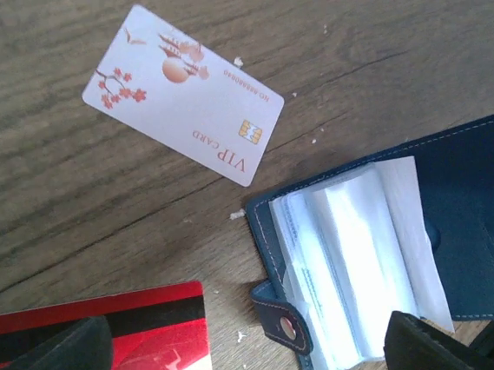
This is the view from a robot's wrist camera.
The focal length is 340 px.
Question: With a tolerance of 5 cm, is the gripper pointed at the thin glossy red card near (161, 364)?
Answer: no

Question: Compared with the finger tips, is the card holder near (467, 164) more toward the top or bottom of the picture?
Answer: top

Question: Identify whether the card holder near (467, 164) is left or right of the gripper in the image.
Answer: right

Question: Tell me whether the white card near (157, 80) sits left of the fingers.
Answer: yes

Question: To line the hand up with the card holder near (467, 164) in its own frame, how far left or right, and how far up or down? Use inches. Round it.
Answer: 4 in right; 1 in up

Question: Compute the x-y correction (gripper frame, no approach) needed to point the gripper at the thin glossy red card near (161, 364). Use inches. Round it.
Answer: 2 in left; 2 in down

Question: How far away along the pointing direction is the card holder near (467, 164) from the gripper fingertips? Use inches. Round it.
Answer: ~3 in

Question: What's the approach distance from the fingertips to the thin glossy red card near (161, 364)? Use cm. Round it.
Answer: ~4 cm

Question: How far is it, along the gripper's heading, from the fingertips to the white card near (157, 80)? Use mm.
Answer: ~97 mm

